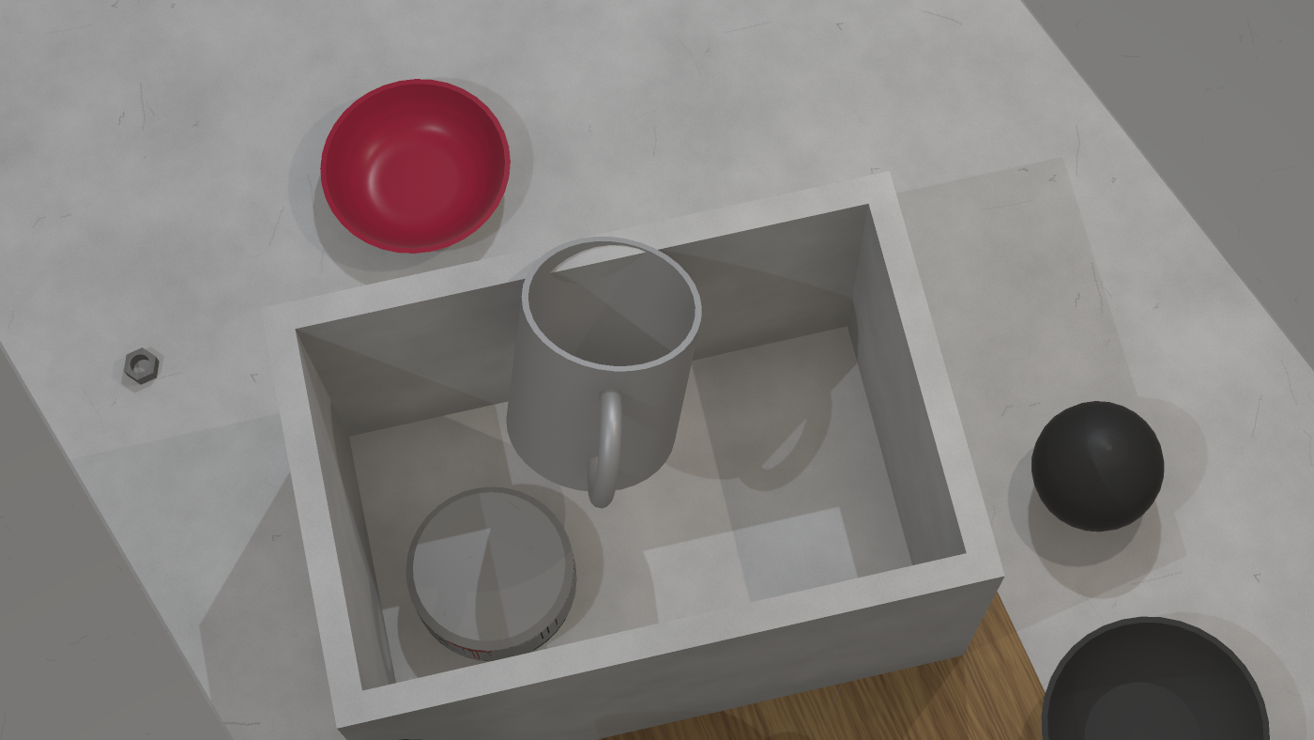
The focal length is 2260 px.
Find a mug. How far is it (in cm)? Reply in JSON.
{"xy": [592, 401], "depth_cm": 101.5}
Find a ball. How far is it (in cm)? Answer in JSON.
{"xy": [1097, 466], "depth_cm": 112.3}
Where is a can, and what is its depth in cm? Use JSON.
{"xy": [491, 573], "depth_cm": 113.8}
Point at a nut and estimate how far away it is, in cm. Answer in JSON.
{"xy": [137, 357], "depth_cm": 121.5}
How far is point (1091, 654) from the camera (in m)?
1.132
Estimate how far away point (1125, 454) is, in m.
1.124
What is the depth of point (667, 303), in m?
1.063
